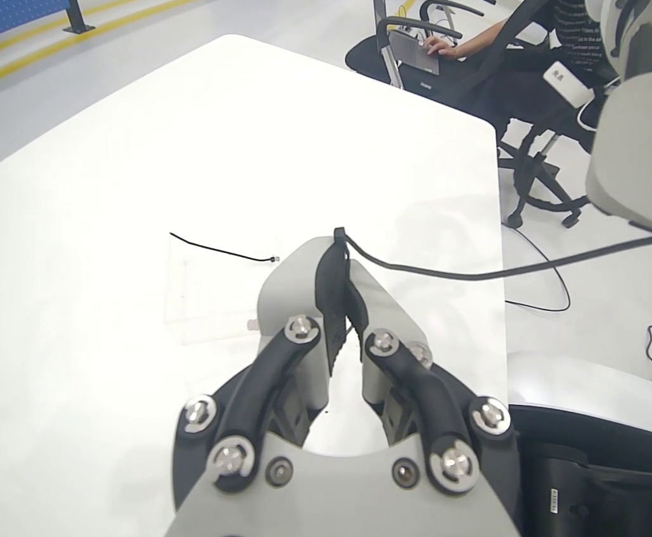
The z-distance from the camera to the point at (202,4) is 2.302 metres.
The nearer to the camera, of the point at (184,18) and the point at (36,343), is the point at (36,343).
Compared with the point at (253,86), the point at (651,277) is farther from the lens by 0.801 metres.
The distance from the camera to the point at (116,343) is 0.245 metres.
Along the camera's viewing axis, the point at (55,341) is 0.238 metres out.
The 3D distance between the point at (202,4) and the point at (55,341) comes to 3.100 metres.
